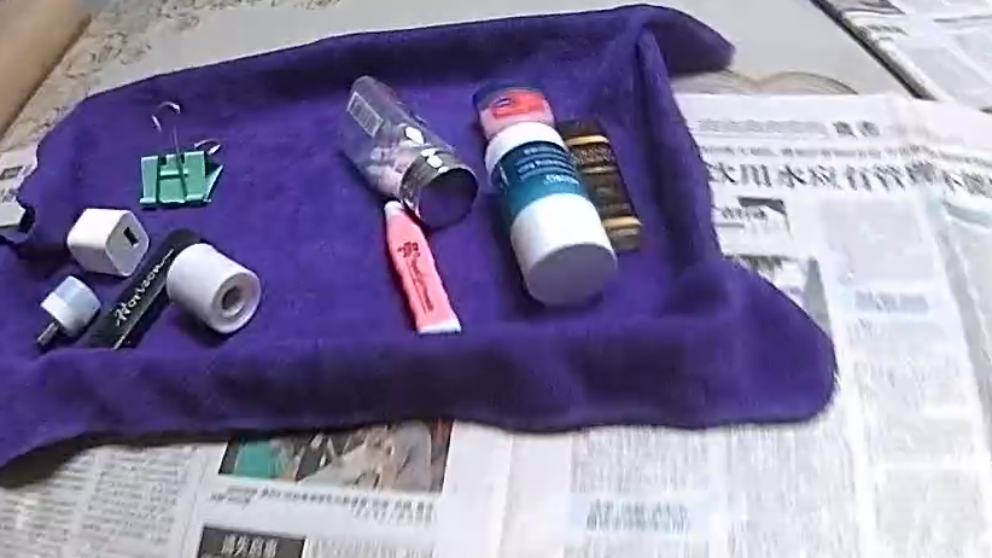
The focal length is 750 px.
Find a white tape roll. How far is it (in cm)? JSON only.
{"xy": [215, 290], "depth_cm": 28.9}
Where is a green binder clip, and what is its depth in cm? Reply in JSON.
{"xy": [182, 178], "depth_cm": 35.8}
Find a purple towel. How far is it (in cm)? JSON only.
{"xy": [273, 368], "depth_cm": 25.5}
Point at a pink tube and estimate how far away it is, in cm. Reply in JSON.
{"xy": [424, 272], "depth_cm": 28.9}
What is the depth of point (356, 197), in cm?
33.9
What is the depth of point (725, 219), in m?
0.295
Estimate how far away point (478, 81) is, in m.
0.366
